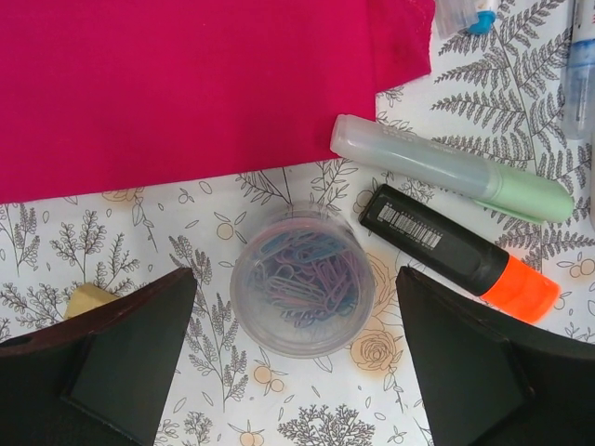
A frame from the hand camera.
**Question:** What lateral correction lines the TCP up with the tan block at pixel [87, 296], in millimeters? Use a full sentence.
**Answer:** Laterally, the tan block at pixel [87, 296] lies away from the gripper tips by 114 mm left.

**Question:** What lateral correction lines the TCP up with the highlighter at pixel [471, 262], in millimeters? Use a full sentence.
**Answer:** Laterally, the highlighter at pixel [471, 262] lies away from the gripper tips by 87 mm right.

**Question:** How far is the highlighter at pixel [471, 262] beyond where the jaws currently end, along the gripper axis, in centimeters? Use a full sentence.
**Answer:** In the gripper's forward direction, the gap from the tips to the highlighter at pixel [471, 262] measures 2.1 cm.

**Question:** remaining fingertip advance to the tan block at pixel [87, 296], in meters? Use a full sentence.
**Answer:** The fingertips would come level with the tan block at pixel [87, 296] after a forward move of 0.017 m.

